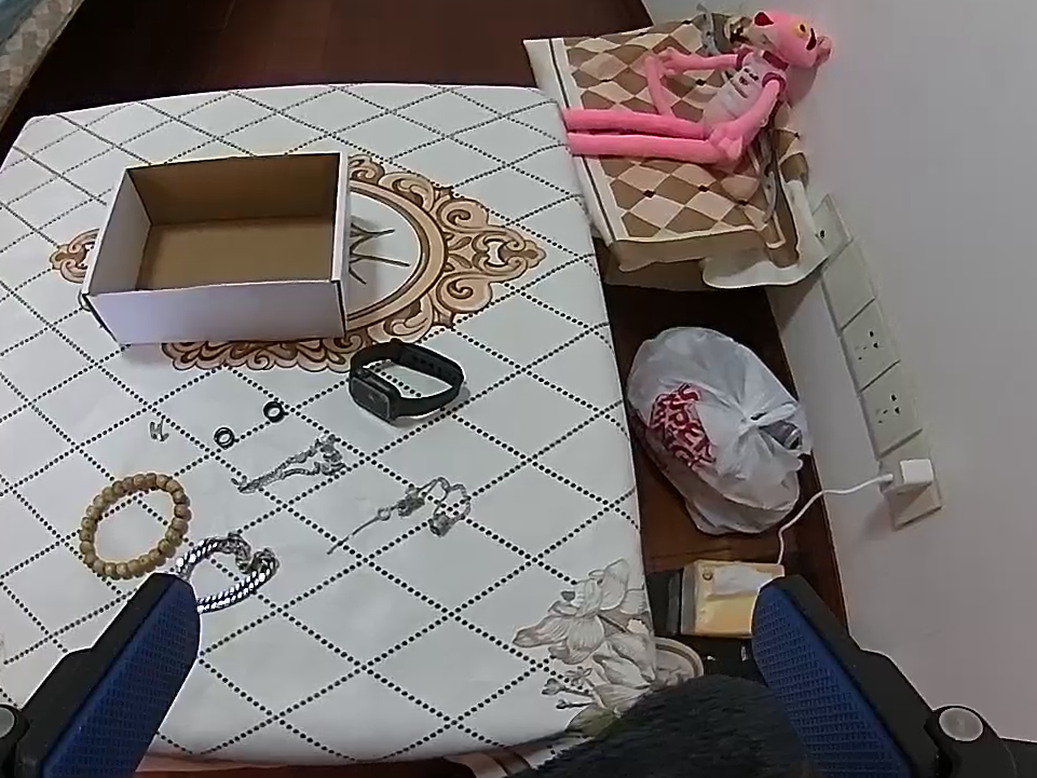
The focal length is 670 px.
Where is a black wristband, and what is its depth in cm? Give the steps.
Position in the image: (368, 384)
Opposite edges: (350, 390), (460, 368)
Apparent size = √((460 − 350)² + (390 − 368)²) = 112 px
Physical size ≈ 7.6 cm
Depth = focal length × physical size / apparent size = 670 × 7.6 / 112 = 45.5 cm
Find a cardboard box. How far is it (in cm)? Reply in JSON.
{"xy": [206, 248], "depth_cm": 49.1}
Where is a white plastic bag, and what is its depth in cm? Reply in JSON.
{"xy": [722, 423], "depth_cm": 76.2}
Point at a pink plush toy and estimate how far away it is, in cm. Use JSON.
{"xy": [776, 43], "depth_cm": 74.3}
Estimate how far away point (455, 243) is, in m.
0.517
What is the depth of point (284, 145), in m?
0.552
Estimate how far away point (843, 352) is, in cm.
78.2
